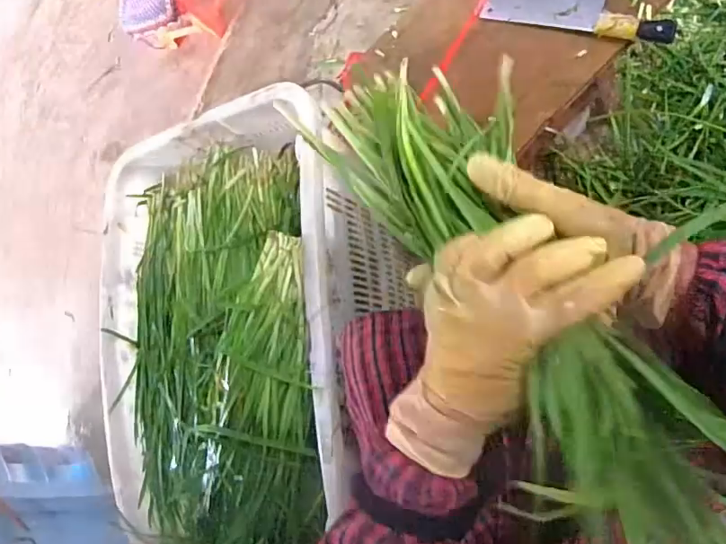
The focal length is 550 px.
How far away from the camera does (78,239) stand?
157.8 cm

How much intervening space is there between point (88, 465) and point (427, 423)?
4.334 ft

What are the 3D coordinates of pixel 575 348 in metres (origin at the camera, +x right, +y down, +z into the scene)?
(0.109, 0.043, 0.276)

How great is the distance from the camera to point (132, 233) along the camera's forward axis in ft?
2.99

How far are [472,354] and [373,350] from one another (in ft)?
0.71

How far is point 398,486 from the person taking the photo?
34.0 centimetres

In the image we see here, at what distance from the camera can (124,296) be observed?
0.88 metres

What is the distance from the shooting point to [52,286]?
159.8 centimetres

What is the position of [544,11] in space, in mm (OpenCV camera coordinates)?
(226, -335, 627)

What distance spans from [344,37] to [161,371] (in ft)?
2.66

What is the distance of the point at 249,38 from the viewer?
1260 mm

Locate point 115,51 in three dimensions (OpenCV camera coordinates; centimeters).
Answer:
(-89.7, -67.8, 166.4)

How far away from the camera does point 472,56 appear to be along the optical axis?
0.66 meters

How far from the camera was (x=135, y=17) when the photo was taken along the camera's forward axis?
1.24 metres

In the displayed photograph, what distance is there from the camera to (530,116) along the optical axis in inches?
24.53
